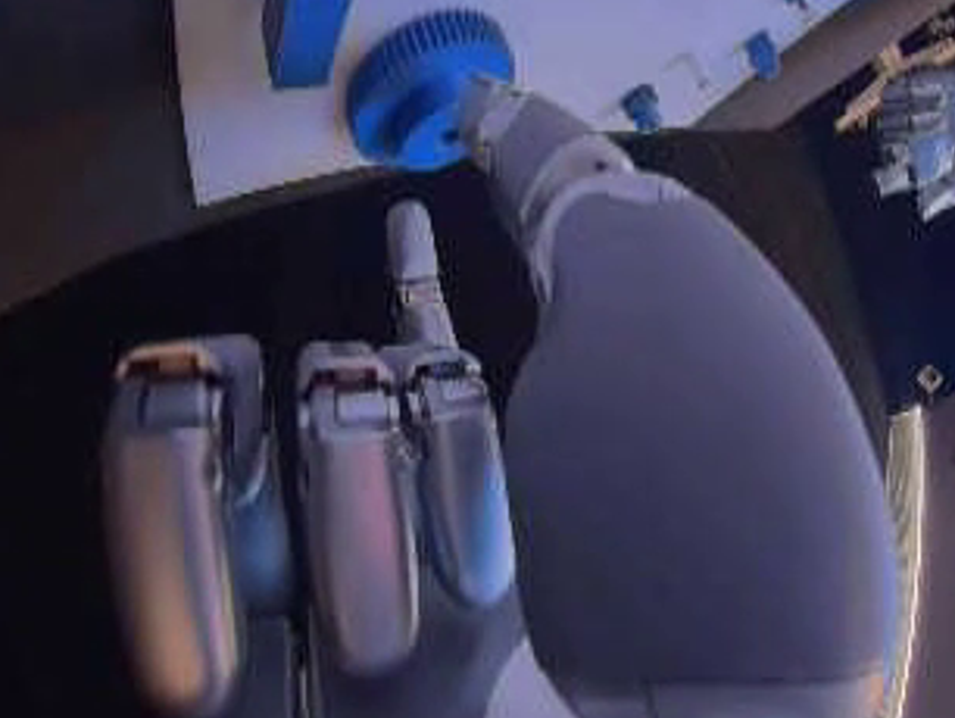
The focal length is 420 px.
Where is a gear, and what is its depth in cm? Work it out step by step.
Pixel: (432, 85)
Opposite edges: (376, 160), (477, 9)
Size in pixels = sqrt((477 - 376)^2 + (160 - 9)^2) = 182 px
True size ≈ 5.3 cm
Depth = focal length * true size / size in pixels = 420 * 5.3 / 182 = 12.2 cm
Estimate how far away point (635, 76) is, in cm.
22.1
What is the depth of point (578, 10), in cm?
14.3
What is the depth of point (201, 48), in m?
0.079
